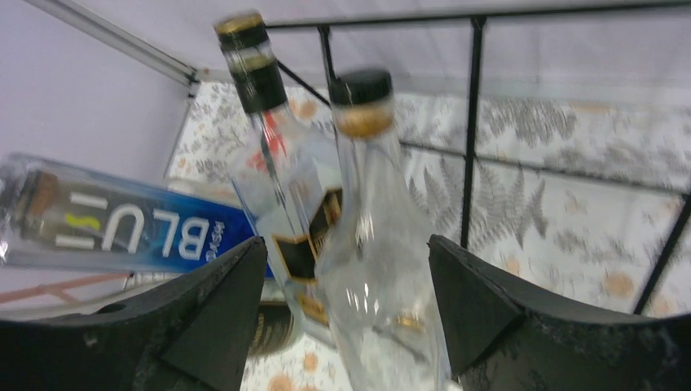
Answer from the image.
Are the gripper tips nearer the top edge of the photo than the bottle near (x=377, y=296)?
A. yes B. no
A
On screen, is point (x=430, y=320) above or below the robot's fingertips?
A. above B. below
B
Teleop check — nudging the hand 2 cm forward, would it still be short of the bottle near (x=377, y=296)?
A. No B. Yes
A
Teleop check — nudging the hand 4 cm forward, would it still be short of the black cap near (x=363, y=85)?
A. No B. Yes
B
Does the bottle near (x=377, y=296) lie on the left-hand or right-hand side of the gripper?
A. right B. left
A
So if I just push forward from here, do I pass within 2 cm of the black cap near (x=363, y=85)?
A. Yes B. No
B
